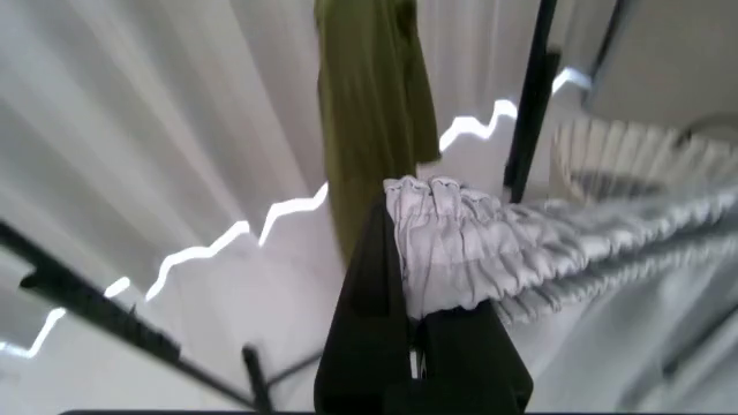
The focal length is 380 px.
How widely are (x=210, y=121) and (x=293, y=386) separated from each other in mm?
766

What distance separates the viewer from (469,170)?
4.836 feet

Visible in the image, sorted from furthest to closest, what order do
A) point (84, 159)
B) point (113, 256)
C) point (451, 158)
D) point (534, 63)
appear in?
1. point (451, 158)
2. point (113, 256)
3. point (84, 159)
4. point (534, 63)

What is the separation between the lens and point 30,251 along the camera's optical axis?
41.1 cm

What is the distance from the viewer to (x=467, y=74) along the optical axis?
141.4 centimetres

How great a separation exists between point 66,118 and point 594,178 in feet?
4.285

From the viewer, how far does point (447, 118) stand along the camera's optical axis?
4.966 feet

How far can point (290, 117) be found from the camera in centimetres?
116.2

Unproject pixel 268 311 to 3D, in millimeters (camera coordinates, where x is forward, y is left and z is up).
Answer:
(1157, 304, -322)

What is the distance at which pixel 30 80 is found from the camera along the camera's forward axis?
2.585ft

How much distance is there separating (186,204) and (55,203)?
1.059 feet

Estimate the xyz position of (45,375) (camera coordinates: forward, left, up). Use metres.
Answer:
(1.120, 0.967, -0.506)

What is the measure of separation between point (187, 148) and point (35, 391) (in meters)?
0.847

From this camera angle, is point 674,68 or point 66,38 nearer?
point 66,38

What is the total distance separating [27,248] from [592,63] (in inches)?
74.22

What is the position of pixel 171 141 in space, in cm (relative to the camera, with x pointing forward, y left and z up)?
(103.0, 53.9, 18.4)

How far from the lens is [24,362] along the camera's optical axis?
3.784 feet

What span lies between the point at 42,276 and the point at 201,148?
71.8cm

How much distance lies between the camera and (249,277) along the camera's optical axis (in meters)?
1.248

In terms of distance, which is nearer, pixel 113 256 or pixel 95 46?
pixel 95 46

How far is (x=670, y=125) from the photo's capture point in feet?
4.423

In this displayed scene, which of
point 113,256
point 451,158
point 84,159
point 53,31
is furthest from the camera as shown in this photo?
point 451,158

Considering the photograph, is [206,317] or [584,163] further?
[206,317]
